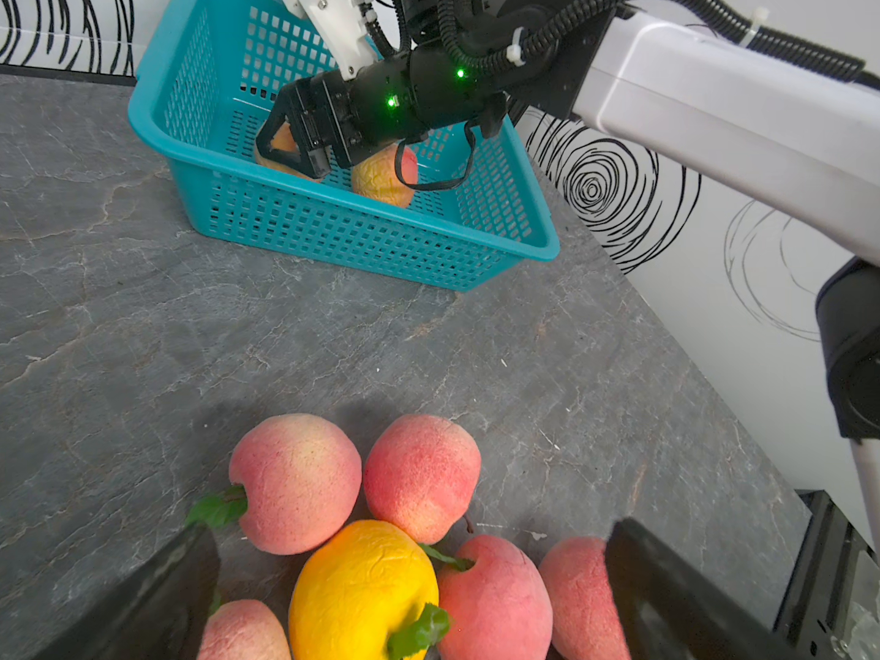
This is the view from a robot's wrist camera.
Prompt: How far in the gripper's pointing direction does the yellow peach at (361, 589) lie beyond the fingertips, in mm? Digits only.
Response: 60

